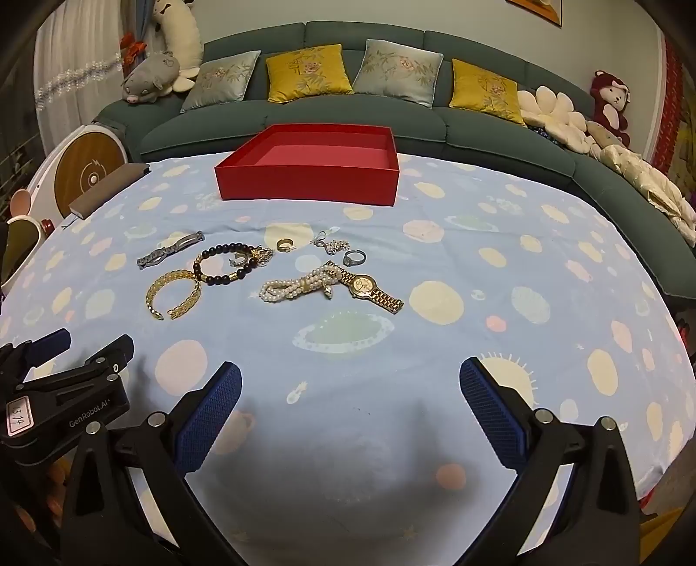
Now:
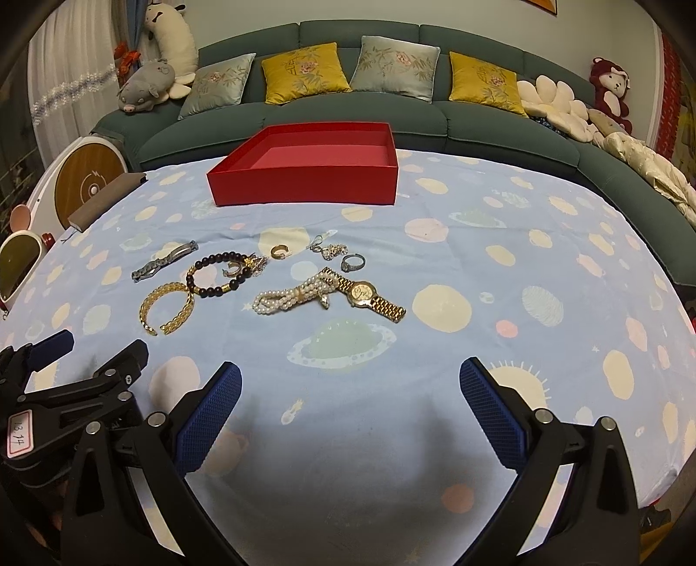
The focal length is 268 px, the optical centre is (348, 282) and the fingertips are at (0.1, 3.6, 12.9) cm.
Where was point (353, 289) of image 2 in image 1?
[355, 282]
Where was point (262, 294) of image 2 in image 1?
[269, 283]
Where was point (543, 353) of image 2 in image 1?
[531, 348]
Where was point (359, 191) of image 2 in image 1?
[360, 192]
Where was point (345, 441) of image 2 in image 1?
[345, 421]
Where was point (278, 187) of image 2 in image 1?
[282, 184]
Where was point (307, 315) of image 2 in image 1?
[311, 304]
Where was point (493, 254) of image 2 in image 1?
[486, 256]
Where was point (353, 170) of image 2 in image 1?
[357, 171]
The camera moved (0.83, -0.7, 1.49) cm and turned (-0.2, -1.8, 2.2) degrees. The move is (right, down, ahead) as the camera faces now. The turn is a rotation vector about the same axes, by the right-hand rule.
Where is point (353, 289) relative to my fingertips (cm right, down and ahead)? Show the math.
In image 1: (355, 282)
Lens distortion: small
With the camera's turn undone = (355, 282) rotated by (0.2, 1.8, -2.2) degrees = (363, 281)
Parallax in x = 363 - 353 = 10 px
Pixels from centre = 363 - 348 = 15 px
Depth = (focal length * move right - pixels from centre * move ahead) / parallax = (268 * 0.83 - 15 * 1.49) / 10 = (222.44 - 22.35) / 10 = 200.09 / 10 = 20.0 cm
Right of the camera = (x - centre x) * depth / focal length = (353 - 348) * 20.0 / 268 = 0.4 cm
Down from the camera = (y - centre y) * depth / focal length = (289 - 282) * 20.0 / 268 = 0.5 cm
Offset = (right, down, depth) - fingertips = (0.4, 0.5, 20.0) - (0.1, 3.6, 12.9) = (0.3, -3.1, 7.1) cm
Between the fingers? no
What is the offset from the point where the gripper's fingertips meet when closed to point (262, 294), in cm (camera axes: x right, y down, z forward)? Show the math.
In image 1: (269, 283)
Lens distortion: small
With the camera's turn undone = (269, 283) rotated by (0.2, 1.8, -2.2) degrees = (278, 285)
Parallax in x = 278 - 262 = 16 px
Pixels from centre = 278 - 348 = -70 px
Depth = (focal length * move right - pixels from centre * move ahead) / parallax = (268 * 0.83 - (-70) * 1.49) / 16 = (222.44 - (-104.3)) / 16 = 326.74 / 16 = 20.4 cm
Right of the camera: about -6.8 cm
Down from the camera: about 1.0 cm
Offset = (right, down, depth) - fingertips = (-6.8, 1.0, 20.4) - (0.1, 3.6, 12.9) = (-6.9, -2.6, 7.5) cm
Between the fingers? no
